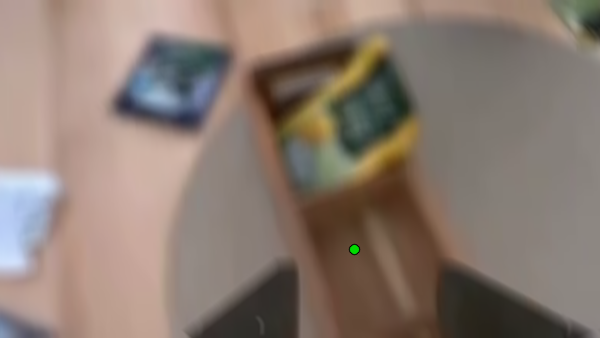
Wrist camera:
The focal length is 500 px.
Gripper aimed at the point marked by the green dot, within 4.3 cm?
No.
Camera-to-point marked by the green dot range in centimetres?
29.6 cm.
